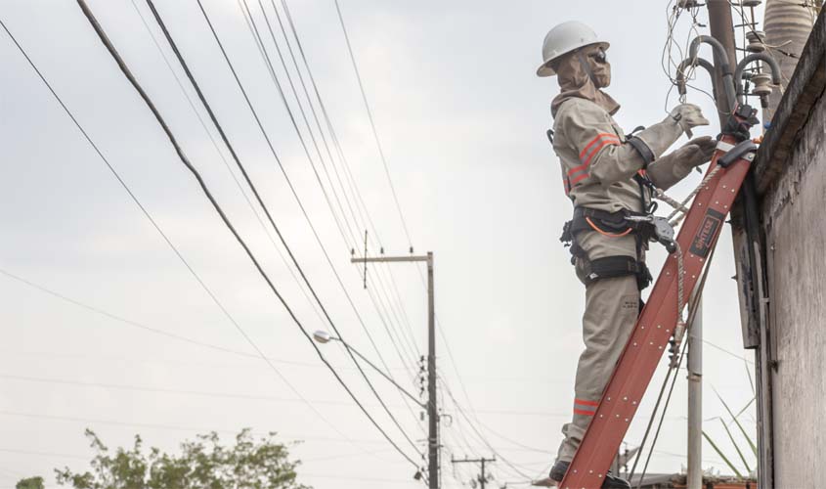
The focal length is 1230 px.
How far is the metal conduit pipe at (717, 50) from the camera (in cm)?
713.7
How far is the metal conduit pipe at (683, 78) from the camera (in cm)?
742.2
